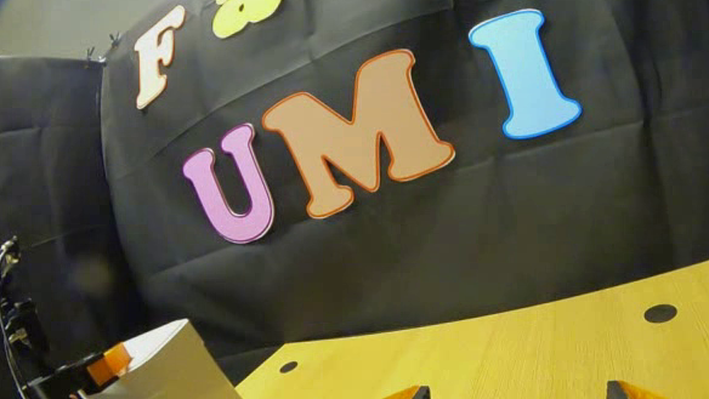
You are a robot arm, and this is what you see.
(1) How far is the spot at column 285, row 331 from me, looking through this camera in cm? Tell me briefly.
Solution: 110.3 cm or so.
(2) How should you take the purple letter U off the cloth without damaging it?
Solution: Peel it off slowly and gently.
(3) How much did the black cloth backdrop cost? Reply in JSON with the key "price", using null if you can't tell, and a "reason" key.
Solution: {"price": null, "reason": "The cost of the cloth can't be told from the photo."}
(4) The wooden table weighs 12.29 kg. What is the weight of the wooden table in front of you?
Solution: 12.29 kg
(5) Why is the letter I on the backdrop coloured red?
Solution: The letter I is actually blue, not red.
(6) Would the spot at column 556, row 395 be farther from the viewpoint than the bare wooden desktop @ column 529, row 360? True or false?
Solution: False.
